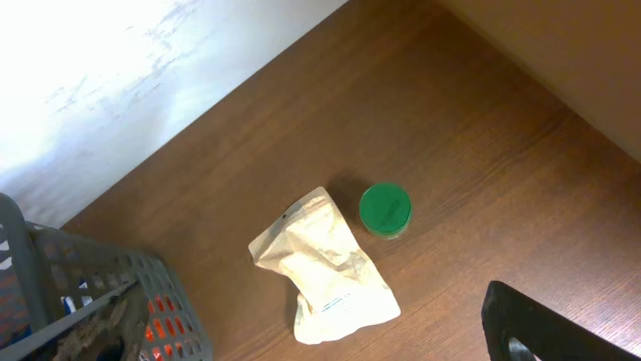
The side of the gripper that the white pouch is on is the left.
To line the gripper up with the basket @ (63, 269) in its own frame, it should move 10.0 inches left and 5.6 inches down.
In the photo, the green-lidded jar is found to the right of the gripper.
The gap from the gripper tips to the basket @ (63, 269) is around 13.4 inches.
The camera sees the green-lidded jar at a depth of 16.4 inches.
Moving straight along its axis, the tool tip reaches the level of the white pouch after 12.4 inches.
